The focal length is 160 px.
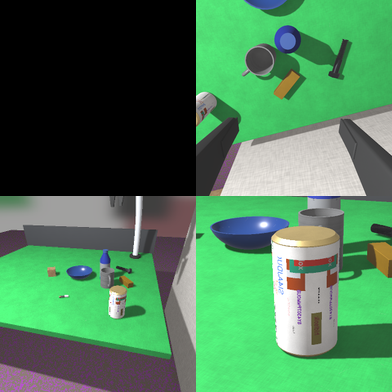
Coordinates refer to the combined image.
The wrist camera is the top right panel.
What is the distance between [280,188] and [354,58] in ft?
1.871

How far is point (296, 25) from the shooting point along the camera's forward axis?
44.9cm

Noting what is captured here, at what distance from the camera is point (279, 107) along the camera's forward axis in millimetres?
547

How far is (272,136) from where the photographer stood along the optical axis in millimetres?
999

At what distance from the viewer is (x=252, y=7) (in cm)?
42.6

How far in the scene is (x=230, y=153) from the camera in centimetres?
138.1

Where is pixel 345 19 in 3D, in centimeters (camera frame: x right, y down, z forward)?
(14.4, -22.1, 44.9)

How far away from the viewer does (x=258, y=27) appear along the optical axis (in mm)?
446

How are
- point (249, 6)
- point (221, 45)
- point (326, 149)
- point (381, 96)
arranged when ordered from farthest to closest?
point (326, 149) > point (381, 96) > point (221, 45) > point (249, 6)

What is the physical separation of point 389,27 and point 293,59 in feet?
0.950

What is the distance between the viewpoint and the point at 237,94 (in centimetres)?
52.2

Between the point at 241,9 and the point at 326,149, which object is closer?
the point at 241,9

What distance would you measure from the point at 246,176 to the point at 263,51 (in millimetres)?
611

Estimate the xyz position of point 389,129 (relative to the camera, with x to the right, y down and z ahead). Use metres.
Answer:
(0.462, 0.152, 0.791)

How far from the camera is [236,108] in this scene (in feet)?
1.774

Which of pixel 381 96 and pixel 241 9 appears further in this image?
pixel 381 96

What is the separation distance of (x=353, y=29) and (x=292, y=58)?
0.629 ft
